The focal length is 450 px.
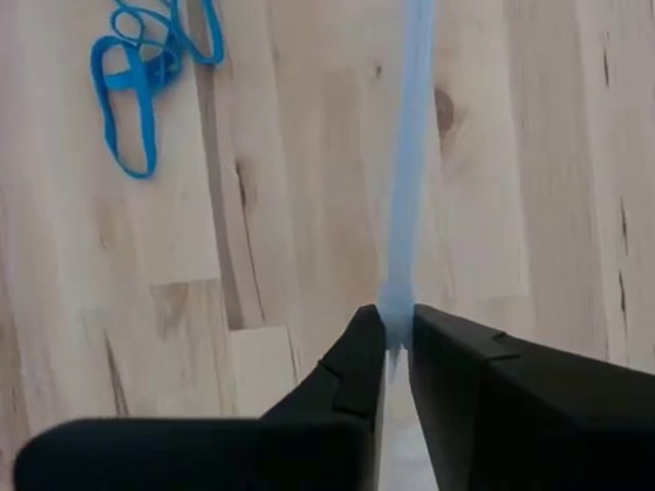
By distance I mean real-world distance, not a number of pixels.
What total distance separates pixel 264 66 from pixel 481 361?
0.723ft

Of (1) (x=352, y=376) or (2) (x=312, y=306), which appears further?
(2) (x=312, y=306)

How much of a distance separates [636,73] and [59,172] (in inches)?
13.02

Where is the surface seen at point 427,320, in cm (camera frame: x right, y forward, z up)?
(2.1, 9.3, -1.6)

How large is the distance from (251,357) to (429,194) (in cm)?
13.7

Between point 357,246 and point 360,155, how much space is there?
5.1 cm

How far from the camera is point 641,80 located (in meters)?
0.246

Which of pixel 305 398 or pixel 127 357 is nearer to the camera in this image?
pixel 305 398

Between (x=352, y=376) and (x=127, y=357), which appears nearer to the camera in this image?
(x=352, y=376)

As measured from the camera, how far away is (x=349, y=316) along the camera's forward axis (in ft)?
0.836

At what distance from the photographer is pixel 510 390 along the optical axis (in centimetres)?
6.2

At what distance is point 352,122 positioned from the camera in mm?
249

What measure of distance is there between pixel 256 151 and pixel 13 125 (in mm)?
134

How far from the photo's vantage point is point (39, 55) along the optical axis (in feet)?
0.819

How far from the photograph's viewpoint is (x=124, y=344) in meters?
0.257

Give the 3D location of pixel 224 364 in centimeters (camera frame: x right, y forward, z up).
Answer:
(-5.8, 25.7, -6.8)

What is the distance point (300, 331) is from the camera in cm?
25.5

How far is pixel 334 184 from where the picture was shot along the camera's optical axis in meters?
0.251

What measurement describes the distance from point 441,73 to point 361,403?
22.9 centimetres

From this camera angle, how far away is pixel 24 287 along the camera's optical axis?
25.6 cm

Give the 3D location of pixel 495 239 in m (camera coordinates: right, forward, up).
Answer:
(0.096, 0.252, 0.004)
